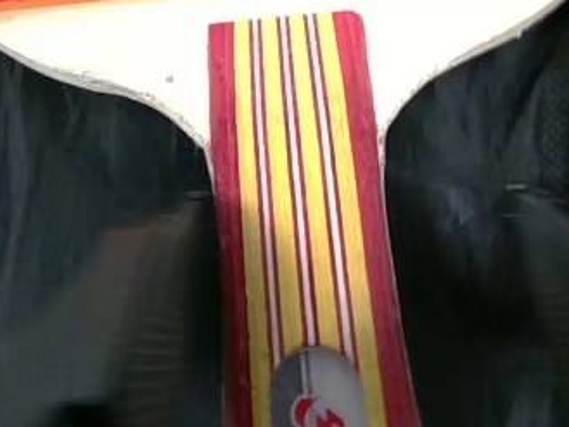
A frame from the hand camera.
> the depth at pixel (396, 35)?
11.5 cm
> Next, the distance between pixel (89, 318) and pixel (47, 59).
5.8 cm
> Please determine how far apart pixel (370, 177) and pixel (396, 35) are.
2.7 cm
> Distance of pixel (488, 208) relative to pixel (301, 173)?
3.5 cm
